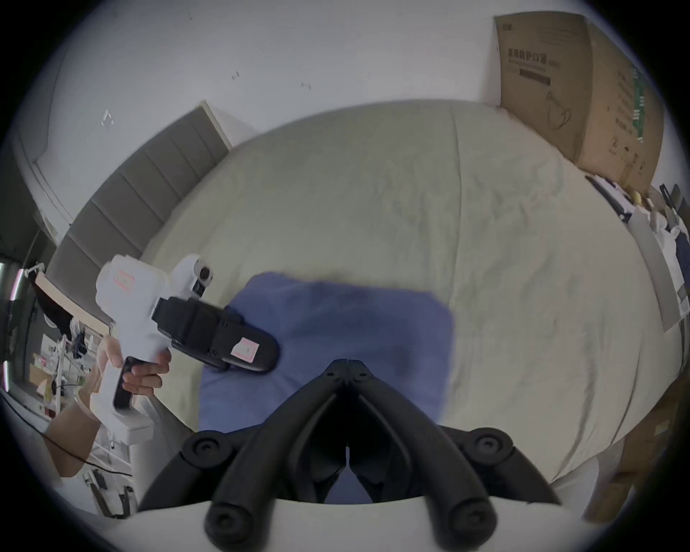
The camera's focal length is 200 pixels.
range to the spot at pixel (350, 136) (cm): 49
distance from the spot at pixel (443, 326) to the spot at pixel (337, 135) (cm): 59
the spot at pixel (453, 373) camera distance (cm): 16
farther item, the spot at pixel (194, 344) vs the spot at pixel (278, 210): spot at pixel (278, 210)
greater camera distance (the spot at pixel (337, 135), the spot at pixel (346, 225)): spot at pixel (337, 135)
